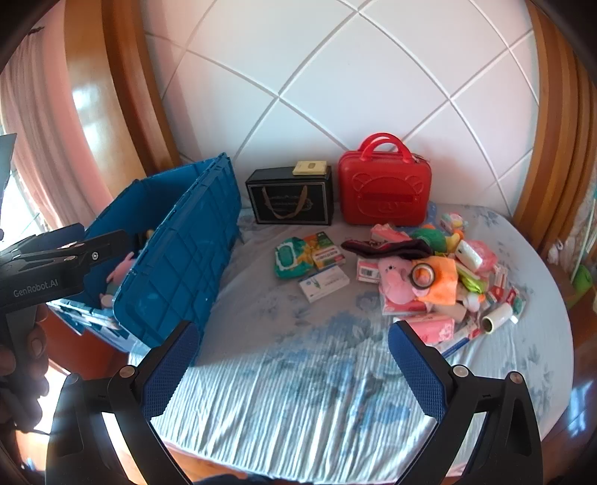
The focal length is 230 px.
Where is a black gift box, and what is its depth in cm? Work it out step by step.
Pixel: (291, 199)
Edges: (289, 166), (290, 224)
Size in pixels = sqrt((290 - 289)^2 + (224 - 166)^2) = 58 px
True size ≈ 20.5 cm
Distance from the camera = focal length * true size / size in pixels = 230 * 20.5 / 58 = 81.3 cm
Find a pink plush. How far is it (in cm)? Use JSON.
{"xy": [397, 279], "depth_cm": 44.4}
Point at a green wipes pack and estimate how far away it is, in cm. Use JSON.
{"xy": [289, 260], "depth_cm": 65.5}
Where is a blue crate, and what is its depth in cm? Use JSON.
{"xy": [183, 253], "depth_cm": 41.1}
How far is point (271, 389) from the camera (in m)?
0.428
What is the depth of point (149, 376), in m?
0.065
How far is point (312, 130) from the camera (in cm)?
71.6
